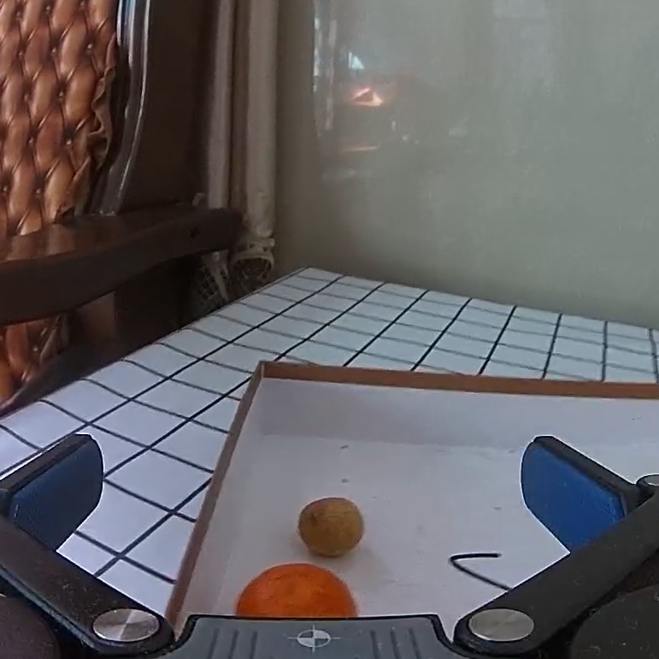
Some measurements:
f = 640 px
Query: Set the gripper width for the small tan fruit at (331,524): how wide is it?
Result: I'd put it at 1.1 inches.
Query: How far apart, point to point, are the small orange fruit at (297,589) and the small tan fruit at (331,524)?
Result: About 2.3 inches apart.
